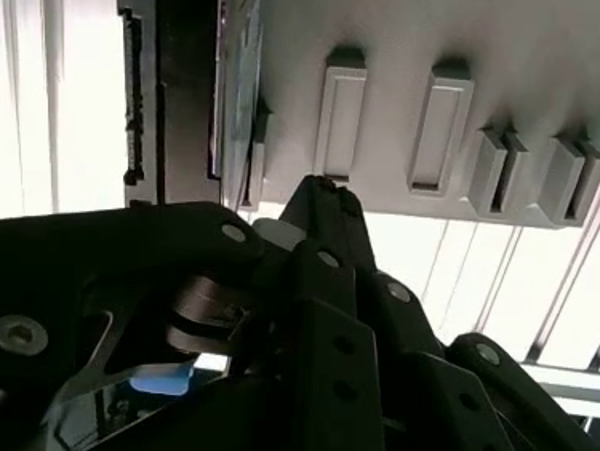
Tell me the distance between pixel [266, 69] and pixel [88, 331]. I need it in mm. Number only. 215
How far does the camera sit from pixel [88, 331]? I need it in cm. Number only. 9.1
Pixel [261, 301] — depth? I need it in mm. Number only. 111
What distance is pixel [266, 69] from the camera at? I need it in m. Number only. 0.288
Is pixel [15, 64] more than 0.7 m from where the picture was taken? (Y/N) N
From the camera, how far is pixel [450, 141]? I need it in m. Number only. 0.296
